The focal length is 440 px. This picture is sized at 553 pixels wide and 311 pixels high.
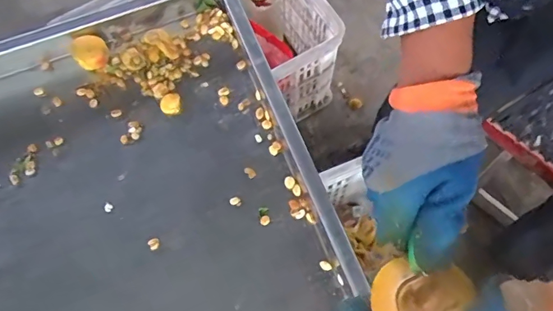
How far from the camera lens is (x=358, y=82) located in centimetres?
111.4

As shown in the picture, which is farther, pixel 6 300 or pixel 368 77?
pixel 368 77

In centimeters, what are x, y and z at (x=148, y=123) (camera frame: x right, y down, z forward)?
(-18.7, -4.6, 64.4)

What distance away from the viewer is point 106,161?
62.2 centimetres

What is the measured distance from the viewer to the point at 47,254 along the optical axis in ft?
1.900

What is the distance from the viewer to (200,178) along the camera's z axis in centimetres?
61.8

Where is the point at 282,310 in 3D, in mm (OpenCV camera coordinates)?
(8, 201, 570)

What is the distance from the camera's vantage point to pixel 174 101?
0.654 m

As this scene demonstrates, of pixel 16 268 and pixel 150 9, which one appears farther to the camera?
pixel 150 9

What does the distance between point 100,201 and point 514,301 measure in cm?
51.3

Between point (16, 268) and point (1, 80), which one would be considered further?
point (1, 80)

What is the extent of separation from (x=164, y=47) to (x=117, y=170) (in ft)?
0.666

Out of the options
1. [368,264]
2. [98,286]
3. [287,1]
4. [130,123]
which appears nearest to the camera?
[98,286]

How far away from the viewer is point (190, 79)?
676mm

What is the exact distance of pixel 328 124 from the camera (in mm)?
1081

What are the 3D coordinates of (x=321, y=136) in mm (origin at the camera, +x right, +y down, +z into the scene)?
(108, -45, 1060)

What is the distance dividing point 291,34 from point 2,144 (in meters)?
0.735

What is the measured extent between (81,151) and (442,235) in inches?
20.29

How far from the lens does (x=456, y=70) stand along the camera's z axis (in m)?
0.311

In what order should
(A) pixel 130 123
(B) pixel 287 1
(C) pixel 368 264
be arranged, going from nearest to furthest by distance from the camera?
(A) pixel 130 123
(C) pixel 368 264
(B) pixel 287 1

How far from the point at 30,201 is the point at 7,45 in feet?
0.741

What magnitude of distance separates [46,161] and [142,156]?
134 millimetres

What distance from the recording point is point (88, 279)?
0.564m
